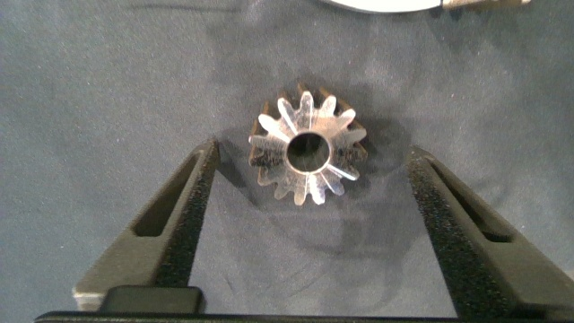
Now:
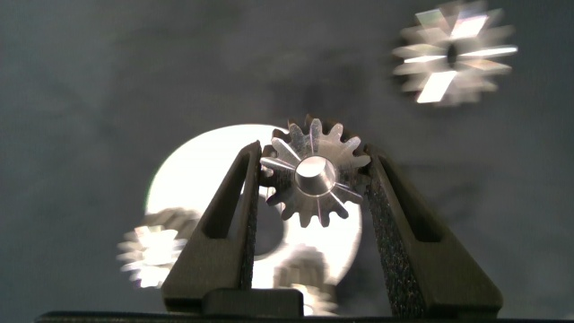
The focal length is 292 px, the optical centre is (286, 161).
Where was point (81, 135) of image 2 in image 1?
out of view
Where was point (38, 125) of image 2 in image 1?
out of view
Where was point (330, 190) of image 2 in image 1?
moved
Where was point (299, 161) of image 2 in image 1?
moved
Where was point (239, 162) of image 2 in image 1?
on the gripper
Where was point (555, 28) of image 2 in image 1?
out of view
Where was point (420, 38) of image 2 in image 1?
out of view
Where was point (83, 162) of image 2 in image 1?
out of view
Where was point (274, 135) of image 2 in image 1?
moved
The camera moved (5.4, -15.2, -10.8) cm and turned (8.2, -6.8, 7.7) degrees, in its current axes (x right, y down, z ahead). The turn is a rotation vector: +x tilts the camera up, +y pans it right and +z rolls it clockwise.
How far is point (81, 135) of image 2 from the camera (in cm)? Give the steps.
In image 1: out of view, so can't triangulate
Depth ~ 19.7 cm
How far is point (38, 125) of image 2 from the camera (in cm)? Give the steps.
In image 1: out of view, so can't triangulate
Depth ~ 19.6 cm
